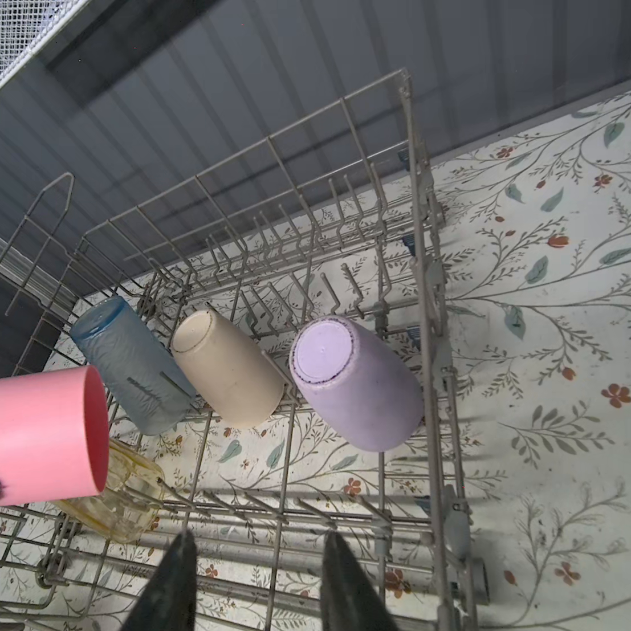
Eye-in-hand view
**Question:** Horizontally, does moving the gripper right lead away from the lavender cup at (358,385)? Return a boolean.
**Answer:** false

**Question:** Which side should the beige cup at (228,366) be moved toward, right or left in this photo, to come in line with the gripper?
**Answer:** right

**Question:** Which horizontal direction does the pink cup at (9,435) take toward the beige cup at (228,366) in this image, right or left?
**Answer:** right

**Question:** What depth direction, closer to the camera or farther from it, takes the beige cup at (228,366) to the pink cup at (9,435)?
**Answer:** closer

